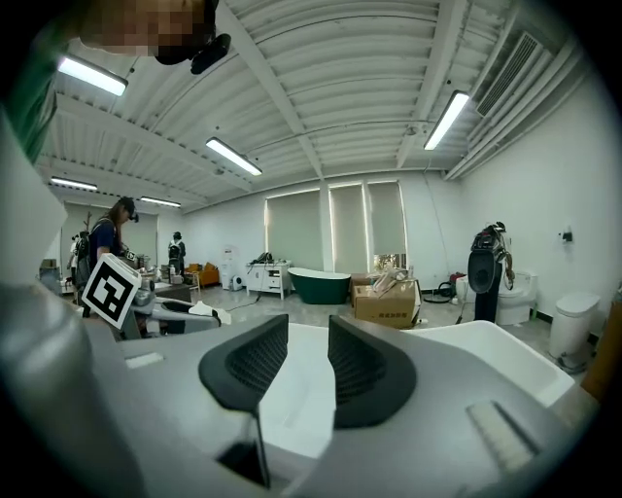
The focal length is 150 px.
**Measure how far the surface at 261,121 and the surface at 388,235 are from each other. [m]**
My estimate is 3.287 m.

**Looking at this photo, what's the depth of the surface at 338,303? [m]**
I'd estimate 2.572 m.

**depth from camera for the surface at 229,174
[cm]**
It's roughly 322.3 cm from the lens.

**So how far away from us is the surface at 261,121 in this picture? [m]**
Depth: 1.917 m.

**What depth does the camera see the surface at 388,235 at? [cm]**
The depth is 303.0 cm.

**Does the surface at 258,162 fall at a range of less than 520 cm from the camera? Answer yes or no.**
Yes.

